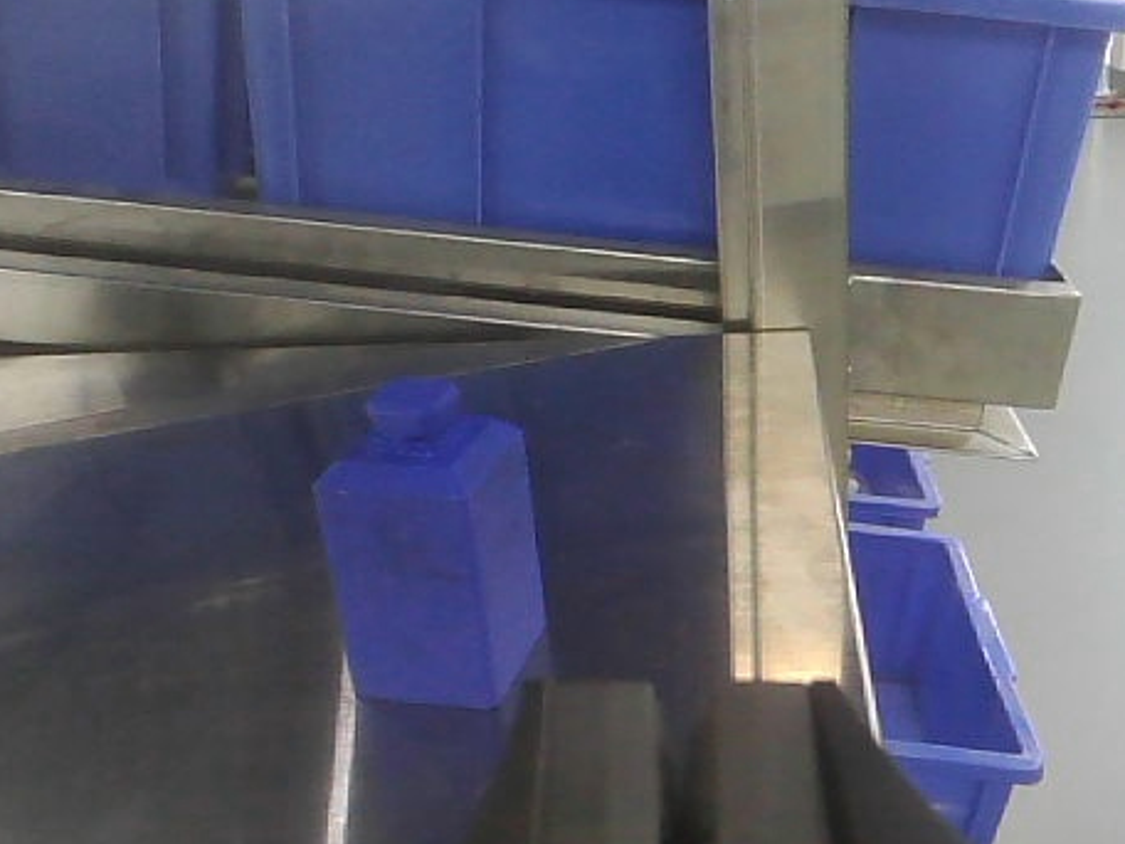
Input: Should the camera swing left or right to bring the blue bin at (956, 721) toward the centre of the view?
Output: right
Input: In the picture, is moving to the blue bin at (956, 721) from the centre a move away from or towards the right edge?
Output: towards
